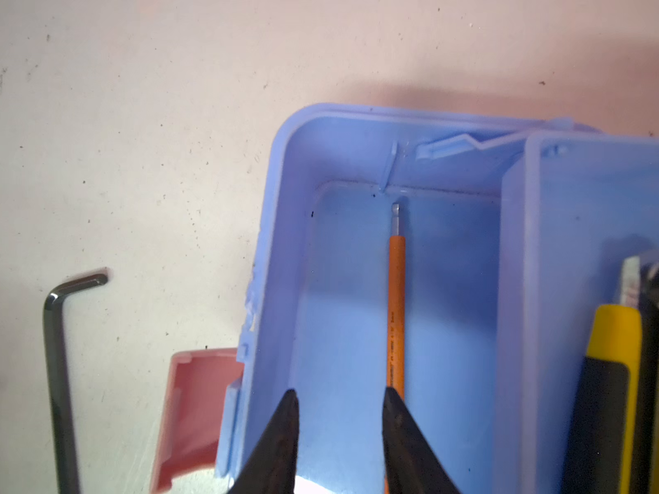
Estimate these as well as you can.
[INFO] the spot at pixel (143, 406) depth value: 19 cm
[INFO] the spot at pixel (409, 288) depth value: 18 cm
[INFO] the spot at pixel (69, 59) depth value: 23 cm
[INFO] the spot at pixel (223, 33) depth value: 22 cm
